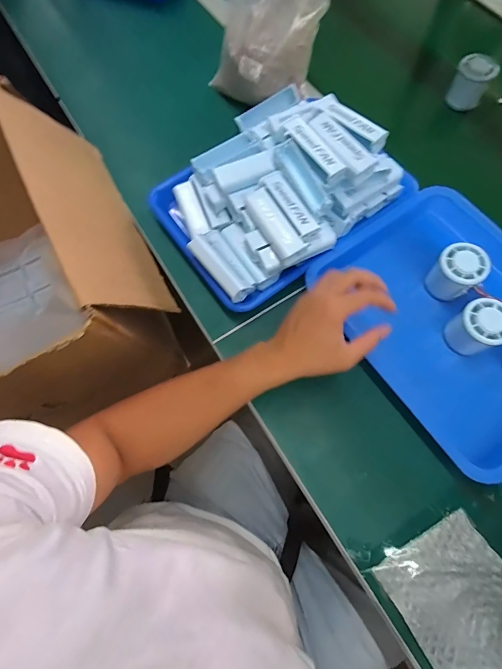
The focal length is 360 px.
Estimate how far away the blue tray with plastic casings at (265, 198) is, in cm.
50.6
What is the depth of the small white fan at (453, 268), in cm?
46.5
